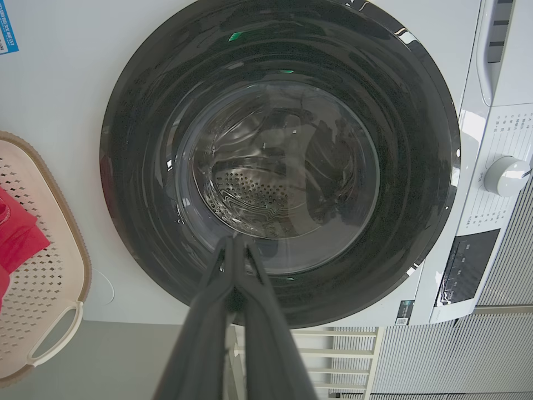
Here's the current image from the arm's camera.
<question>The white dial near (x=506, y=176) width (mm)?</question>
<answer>50 millimetres</answer>
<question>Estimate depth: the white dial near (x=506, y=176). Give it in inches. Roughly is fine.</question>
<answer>13 inches</answer>
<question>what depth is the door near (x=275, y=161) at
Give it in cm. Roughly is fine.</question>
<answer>40 centimetres</answer>
